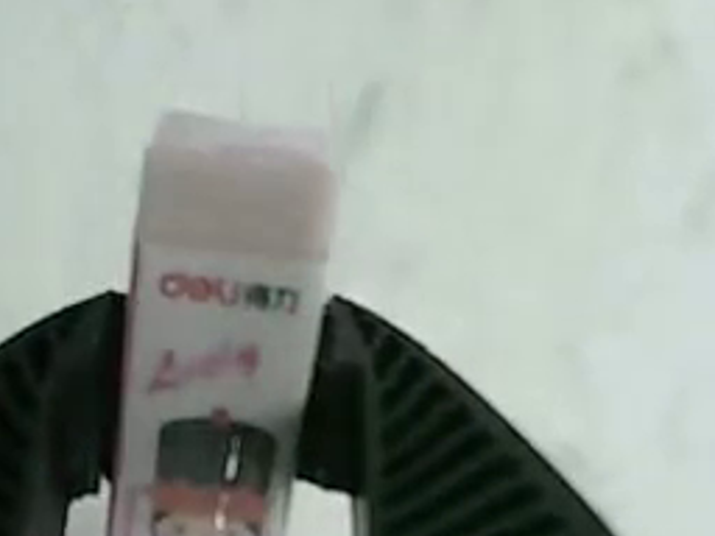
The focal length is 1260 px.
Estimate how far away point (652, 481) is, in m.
0.259
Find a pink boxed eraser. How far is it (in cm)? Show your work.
Pixel: (236, 199)
Edge pixels: (121, 433), (294, 450)
Span in pixels = √((294 − 121)² + (450 − 433)²) = 174 px
Real span ≈ 1.7 cm
Depth = focal length × real span ÷ span in pixels = 1260 × 1.7 ÷ 174 = 12.3 cm
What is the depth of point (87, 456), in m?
0.123
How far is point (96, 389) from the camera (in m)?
0.126
